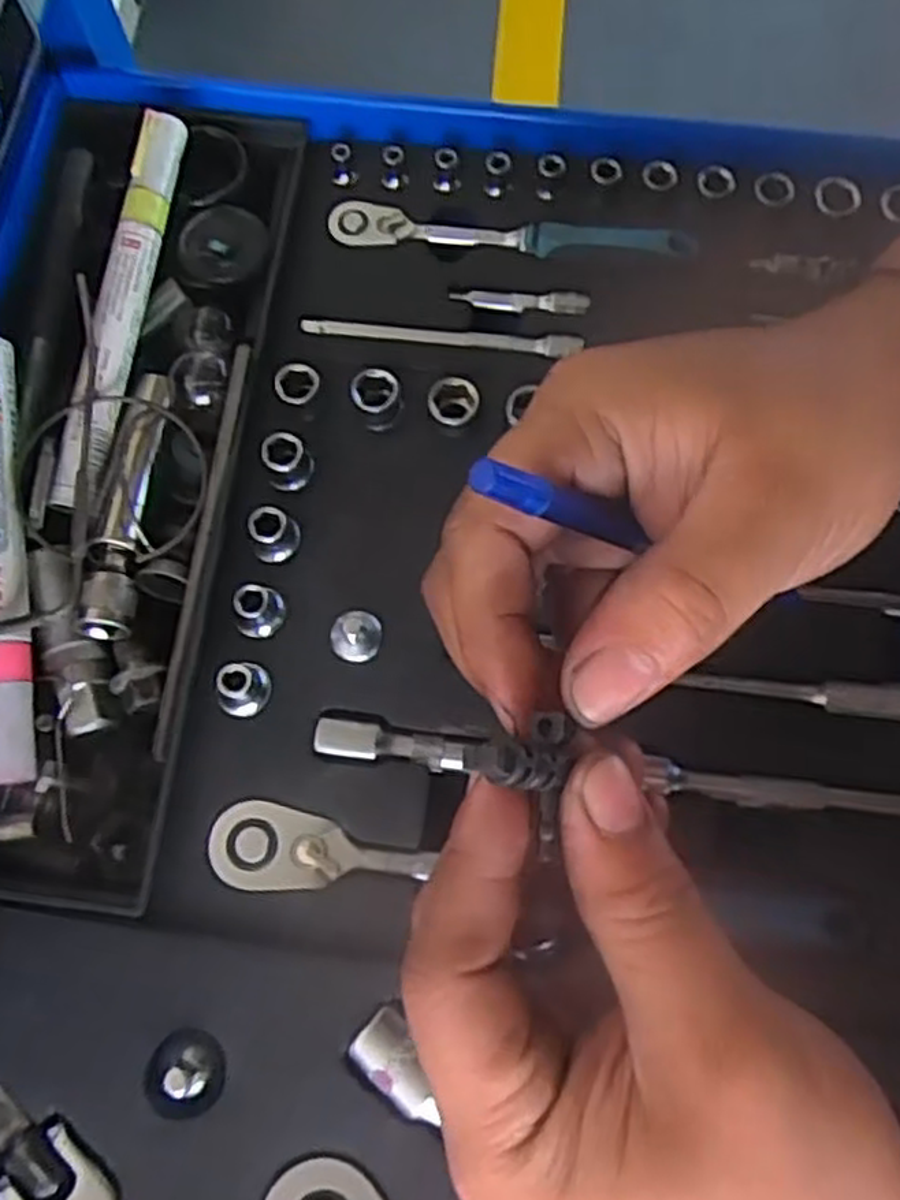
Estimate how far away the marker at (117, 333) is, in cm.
31.4
